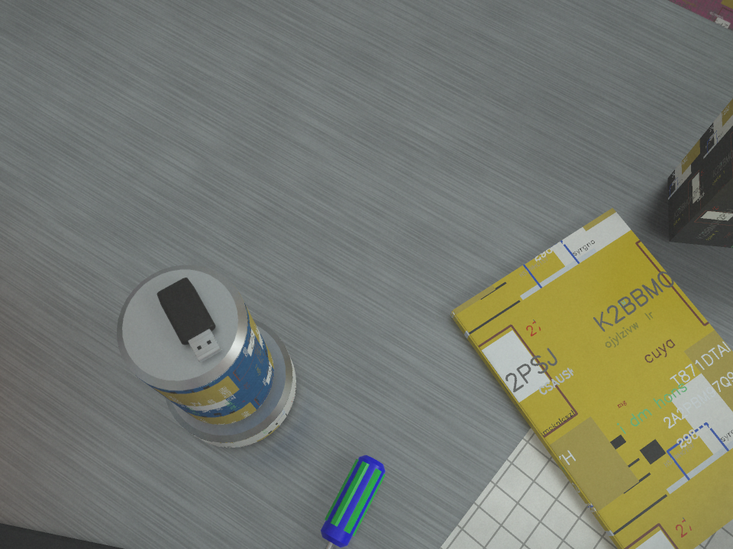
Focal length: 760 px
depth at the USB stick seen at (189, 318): 15 in
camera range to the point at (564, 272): 21 in
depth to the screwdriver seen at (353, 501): 19 in
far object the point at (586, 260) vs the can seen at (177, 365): The point at (586, 260)
